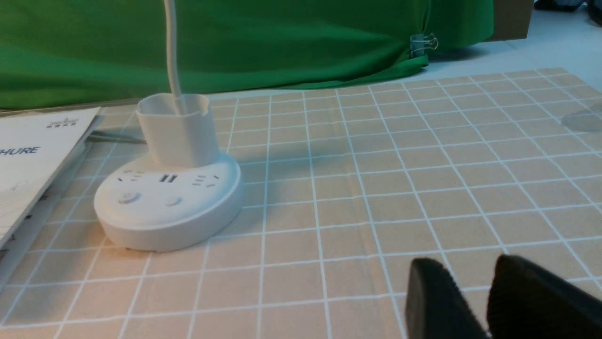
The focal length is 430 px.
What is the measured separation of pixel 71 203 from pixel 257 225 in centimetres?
20.2

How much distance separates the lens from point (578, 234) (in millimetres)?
348

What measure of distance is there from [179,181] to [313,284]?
16.3 cm

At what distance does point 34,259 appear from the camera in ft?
1.218

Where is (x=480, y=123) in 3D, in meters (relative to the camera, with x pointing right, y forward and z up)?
(0.214, 0.511, 0.060)

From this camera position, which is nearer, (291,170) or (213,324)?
(213,324)

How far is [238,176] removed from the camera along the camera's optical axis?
1.335 ft

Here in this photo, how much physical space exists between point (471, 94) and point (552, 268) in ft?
1.037

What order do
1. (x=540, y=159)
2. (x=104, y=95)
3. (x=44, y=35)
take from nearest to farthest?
(x=540, y=159) < (x=44, y=35) < (x=104, y=95)

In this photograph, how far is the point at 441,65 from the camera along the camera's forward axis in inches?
26.54

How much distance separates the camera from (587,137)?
468mm

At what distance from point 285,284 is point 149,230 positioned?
122 millimetres

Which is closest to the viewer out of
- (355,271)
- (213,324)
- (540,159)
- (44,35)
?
(213,324)

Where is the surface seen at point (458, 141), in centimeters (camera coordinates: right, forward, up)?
(17.7, 48.0, 3.5)

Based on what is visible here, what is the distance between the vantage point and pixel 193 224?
1.184 ft

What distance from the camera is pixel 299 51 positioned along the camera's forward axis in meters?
0.623

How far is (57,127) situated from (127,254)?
0.739 ft

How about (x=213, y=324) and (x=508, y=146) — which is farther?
(x=508, y=146)

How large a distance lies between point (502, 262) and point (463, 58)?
2.130ft

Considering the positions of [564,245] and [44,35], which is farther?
[44,35]

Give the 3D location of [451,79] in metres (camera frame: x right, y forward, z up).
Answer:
(0.221, 0.626, 0.138)

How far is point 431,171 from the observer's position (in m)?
0.436

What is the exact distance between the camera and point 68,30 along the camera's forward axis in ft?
1.921
